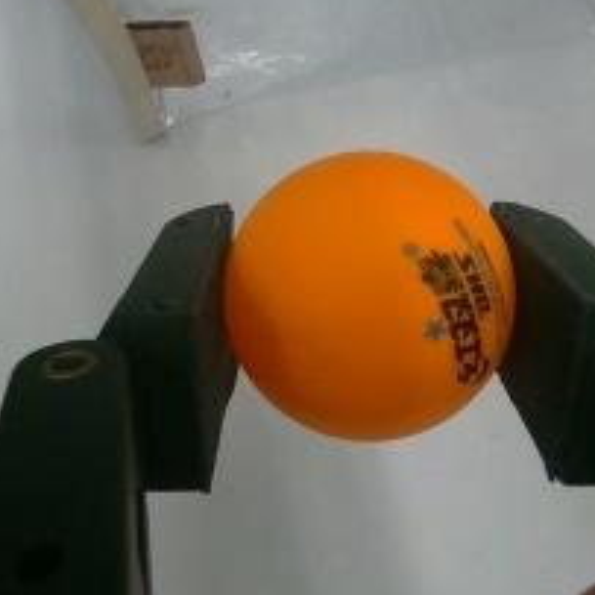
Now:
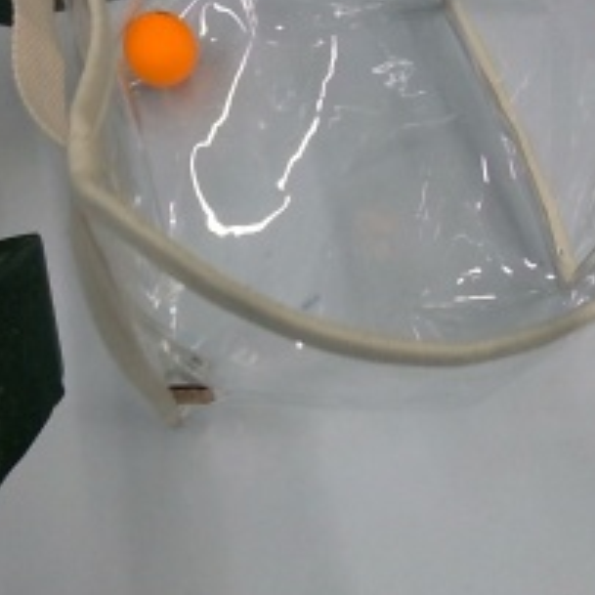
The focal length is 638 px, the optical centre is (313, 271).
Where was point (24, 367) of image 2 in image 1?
on the gripper
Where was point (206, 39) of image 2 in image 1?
out of view
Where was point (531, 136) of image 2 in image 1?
out of view
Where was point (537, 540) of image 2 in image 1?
out of view
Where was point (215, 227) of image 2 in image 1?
out of view
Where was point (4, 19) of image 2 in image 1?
out of view
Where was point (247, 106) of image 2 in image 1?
out of view
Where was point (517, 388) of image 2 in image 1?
out of view
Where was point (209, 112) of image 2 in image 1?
out of view
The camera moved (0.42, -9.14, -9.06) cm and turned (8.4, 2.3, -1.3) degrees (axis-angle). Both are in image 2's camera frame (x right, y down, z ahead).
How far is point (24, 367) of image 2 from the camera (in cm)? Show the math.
Same point in image 1: it moves with the camera, so can't triangulate
Depth ~ 8.1 cm
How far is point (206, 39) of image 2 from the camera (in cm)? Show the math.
Same point in image 1: out of view, so can't triangulate
Depth ~ 39.1 cm
